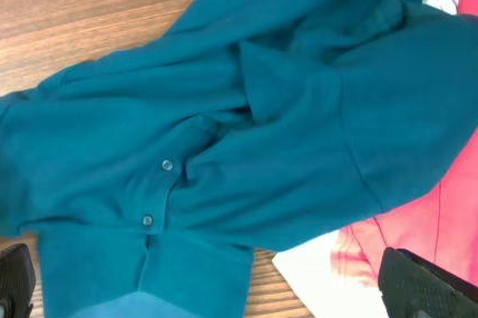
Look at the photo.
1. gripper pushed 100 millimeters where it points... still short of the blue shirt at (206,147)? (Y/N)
Y
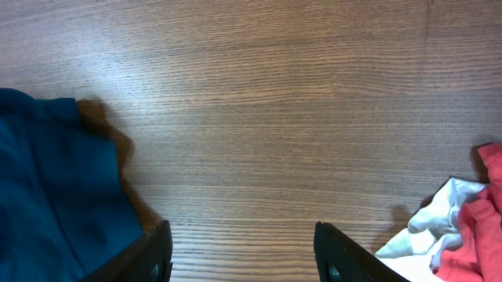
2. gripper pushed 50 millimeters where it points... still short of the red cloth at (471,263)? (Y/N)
Y
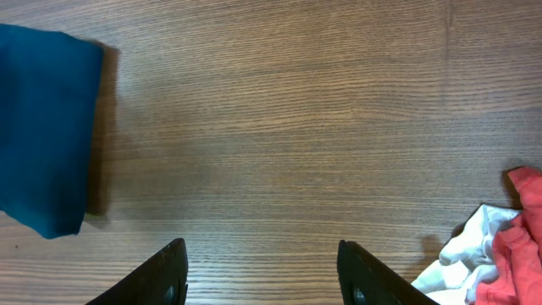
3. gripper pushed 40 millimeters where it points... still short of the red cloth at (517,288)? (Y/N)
Y
